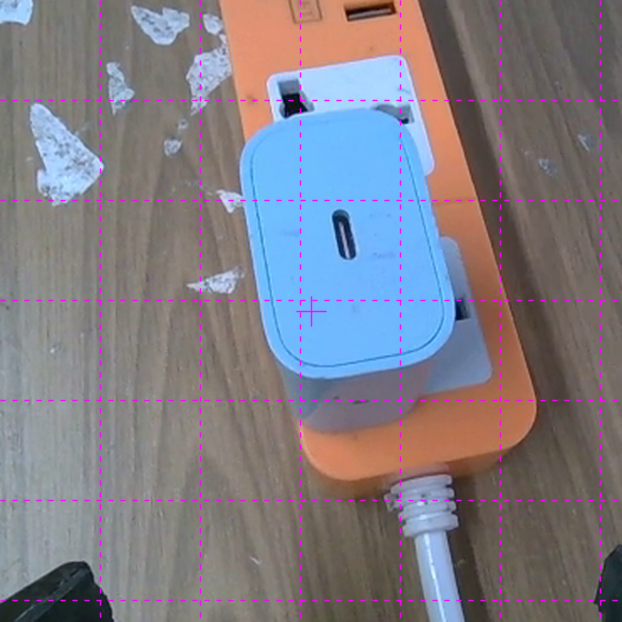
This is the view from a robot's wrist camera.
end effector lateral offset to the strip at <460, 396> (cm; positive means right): 2.1
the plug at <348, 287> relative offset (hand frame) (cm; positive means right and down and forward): (-0.1, -4.1, 1.8)
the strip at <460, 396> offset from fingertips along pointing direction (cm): 4.6
